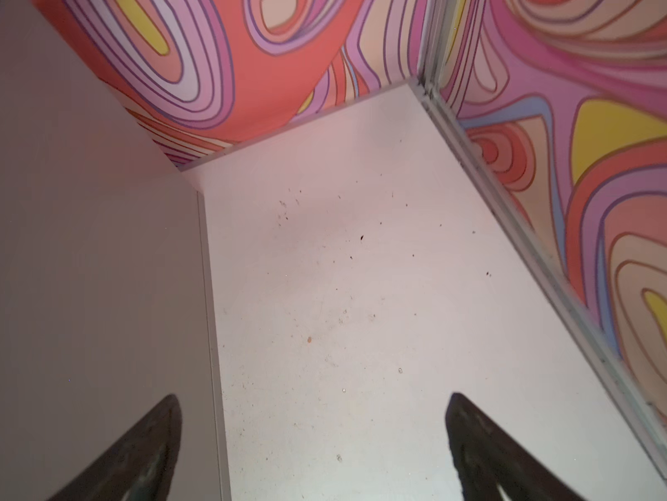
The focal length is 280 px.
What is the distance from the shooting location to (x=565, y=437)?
0.338 m

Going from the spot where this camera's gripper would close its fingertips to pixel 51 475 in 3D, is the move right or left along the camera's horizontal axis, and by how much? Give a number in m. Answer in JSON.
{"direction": "left", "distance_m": 0.167}

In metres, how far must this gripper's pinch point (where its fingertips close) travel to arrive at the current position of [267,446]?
0.332

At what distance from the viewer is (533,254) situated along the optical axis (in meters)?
0.463

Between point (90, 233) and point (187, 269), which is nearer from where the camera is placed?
point (90, 233)

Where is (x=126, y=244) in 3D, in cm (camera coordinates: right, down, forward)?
(-22.5, -0.6, 28.4)

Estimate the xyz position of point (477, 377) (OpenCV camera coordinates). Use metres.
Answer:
(0.176, 0.148, 0.367)

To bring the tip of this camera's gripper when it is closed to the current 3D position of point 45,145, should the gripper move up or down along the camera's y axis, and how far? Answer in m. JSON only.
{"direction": "up", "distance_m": 0.133}

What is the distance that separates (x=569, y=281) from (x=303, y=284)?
15.42 inches

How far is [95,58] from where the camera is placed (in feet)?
1.303

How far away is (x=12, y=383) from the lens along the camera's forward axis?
0.150 meters

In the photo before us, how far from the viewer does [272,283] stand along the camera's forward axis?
0.442 metres

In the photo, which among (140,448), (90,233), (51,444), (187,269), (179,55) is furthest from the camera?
(179,55)

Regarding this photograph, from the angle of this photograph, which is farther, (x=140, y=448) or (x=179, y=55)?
(x=179, y=55)

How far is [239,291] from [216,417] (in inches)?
6.57

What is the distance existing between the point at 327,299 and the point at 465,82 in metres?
0.437

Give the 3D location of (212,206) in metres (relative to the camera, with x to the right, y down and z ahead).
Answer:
(-0.232, -0.079, 0.512)

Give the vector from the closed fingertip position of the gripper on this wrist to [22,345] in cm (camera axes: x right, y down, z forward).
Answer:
(-18.8, 0.6, 6.6)

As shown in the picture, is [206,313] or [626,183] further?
[206,313]

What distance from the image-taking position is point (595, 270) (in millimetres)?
395

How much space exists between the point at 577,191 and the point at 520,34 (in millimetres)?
202

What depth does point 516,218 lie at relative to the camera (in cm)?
49.2

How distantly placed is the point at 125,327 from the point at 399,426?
0.327 meters

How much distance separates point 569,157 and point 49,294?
0.548 metres

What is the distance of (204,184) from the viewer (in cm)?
53.4

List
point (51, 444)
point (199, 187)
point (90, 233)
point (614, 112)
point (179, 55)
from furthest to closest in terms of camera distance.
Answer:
point (199, 187)
point (179, 55)
point (614, 112)
point (90, 233)
point (51, 444)

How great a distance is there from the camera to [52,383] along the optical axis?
0.567 ft
